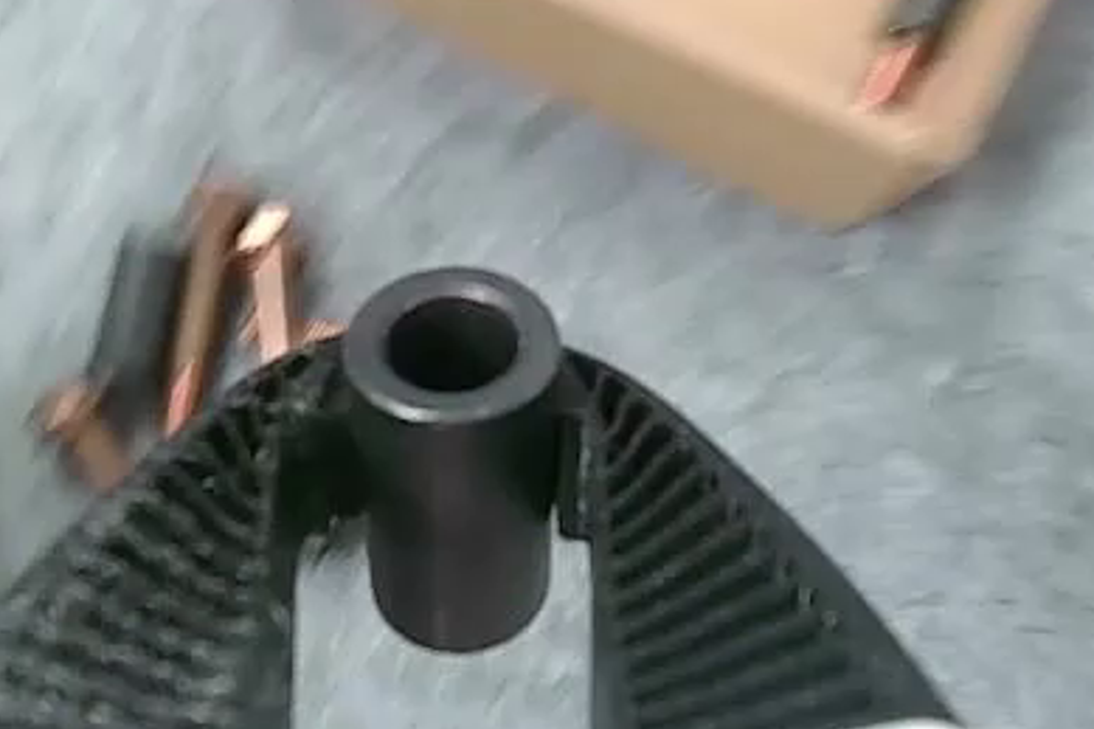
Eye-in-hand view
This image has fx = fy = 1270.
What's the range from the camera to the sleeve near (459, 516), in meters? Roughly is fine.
The distance between the lens and the sleeve near (459, 516) is 0.12 m.
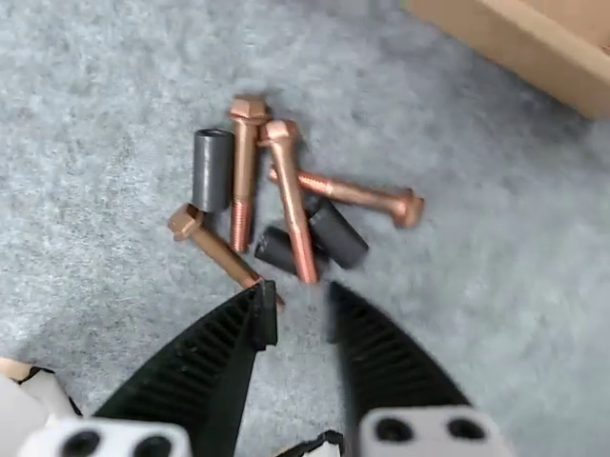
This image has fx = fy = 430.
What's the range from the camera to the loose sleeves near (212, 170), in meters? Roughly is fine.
The distance between the lens and the loose sleeves near (212, 170) is 0.19 m.
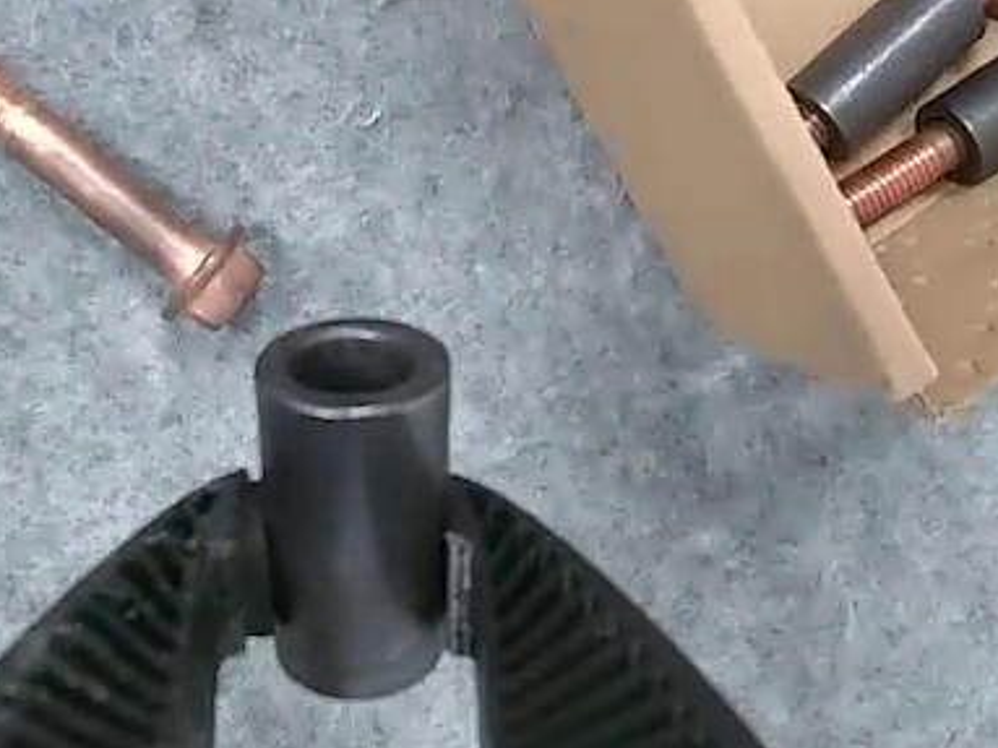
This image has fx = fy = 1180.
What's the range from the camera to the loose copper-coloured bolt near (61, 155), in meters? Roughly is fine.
The distance between the lens and the loose copper-coloured bolt near (61, 155) is 0.19 m.
